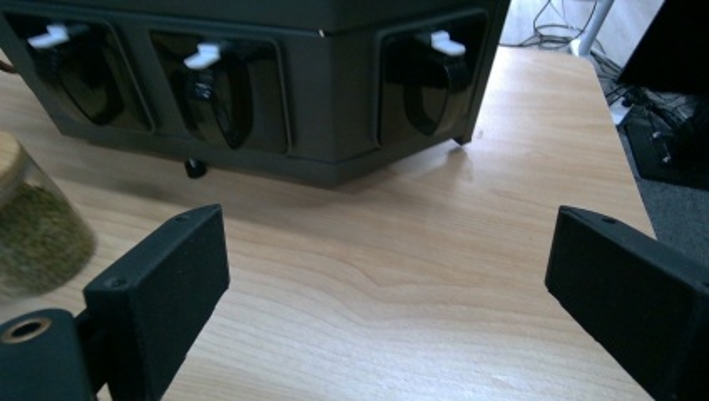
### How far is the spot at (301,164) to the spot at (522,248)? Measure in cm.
~16.9cm.

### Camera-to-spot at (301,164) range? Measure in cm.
~26.3cm.

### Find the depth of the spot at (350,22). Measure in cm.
~19.1cm.

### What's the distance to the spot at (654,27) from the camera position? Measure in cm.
~110.9cm.

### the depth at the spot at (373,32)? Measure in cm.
~20.3cm.

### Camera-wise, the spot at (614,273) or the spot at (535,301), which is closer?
The spot at (614,273).

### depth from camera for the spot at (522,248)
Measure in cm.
~25.8cm.

